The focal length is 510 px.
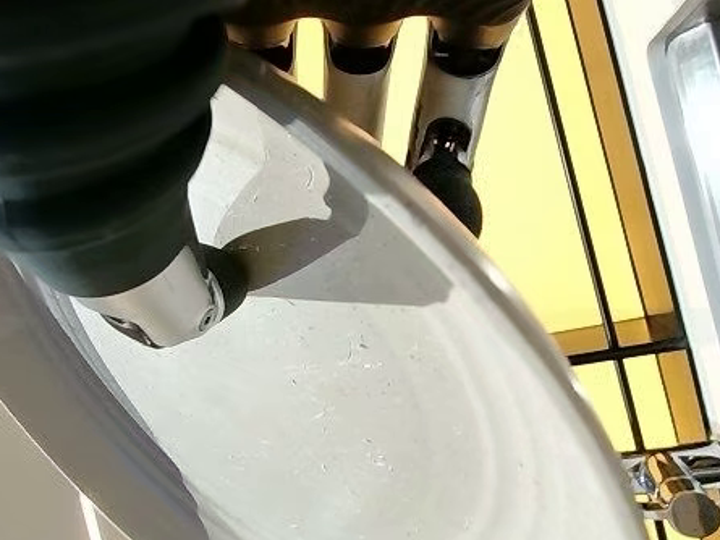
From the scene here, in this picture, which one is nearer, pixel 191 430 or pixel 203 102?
pixel 203 102

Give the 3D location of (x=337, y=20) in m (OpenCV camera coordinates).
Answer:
(-0.004, -0.041, 0.089)

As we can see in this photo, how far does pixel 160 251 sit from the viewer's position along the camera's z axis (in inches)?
3.12

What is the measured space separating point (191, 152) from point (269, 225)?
0.070 m

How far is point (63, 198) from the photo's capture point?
0.189ft

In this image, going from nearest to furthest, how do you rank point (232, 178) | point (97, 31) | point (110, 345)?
point (97, 31) < point (232, 178) < point (110, 345)

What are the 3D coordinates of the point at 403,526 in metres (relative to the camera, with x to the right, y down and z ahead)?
(0.015, 0.089, 0.176)

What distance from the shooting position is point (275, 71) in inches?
3.12

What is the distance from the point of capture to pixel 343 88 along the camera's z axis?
14.6 centimetres

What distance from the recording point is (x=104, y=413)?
204 millimetres

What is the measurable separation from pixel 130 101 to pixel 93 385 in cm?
18.3

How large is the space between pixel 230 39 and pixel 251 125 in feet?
0.161

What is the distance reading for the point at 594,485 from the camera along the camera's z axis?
112mm

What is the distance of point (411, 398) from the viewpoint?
15.9 cm

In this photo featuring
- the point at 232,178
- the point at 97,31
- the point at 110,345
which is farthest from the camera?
the point at 110,345

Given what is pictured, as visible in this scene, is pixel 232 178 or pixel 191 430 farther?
pixel 191 430

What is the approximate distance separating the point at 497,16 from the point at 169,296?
78mm

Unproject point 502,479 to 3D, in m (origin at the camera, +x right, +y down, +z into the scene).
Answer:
(0.040, 0.059, 0.149)

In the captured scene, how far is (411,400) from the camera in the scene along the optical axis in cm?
15.9

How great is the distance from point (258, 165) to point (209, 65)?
71 mm

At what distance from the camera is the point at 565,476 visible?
0.122m

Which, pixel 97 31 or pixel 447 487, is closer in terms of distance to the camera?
pixel 97 31

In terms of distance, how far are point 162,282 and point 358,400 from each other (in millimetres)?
94
